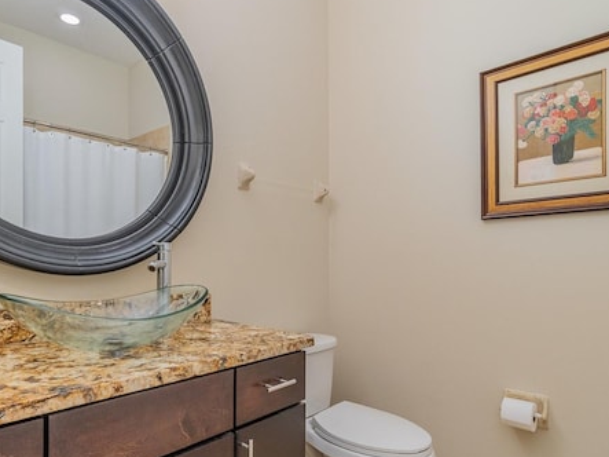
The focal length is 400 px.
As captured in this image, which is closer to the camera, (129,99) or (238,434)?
(238,434)

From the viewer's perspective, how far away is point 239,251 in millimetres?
1663

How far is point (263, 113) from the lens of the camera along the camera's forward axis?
183 cm

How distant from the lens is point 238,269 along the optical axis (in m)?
1.65

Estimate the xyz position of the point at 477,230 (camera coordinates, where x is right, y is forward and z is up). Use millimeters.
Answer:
(722, 1800, -15)

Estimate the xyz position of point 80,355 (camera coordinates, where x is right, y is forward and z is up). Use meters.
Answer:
(-0.51, 0.84, -0.29)

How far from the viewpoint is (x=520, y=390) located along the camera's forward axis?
166cm

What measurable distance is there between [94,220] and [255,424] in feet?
2.53

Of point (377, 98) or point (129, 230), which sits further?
point (377, 98)

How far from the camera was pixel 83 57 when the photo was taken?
1.20 meters

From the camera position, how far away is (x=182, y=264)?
4.65ft

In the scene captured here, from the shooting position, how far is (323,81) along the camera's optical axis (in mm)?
2234

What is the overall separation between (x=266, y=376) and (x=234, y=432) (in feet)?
0.51

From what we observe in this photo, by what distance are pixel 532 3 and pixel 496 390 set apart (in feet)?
5.08

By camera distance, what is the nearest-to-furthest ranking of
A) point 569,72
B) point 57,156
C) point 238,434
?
point 238,434, point 57,156, point 569,72

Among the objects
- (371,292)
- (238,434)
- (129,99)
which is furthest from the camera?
(371,292)

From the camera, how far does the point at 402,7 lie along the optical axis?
2.06m

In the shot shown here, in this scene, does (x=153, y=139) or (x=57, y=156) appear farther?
(x=153, y=139)

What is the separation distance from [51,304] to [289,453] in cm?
78

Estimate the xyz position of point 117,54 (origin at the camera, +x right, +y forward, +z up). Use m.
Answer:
(-0.62, 1.27, 0.57)

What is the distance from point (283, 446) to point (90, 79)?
1.25 m

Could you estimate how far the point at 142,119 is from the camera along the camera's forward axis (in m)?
1.34

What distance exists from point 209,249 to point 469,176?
45.7 inches
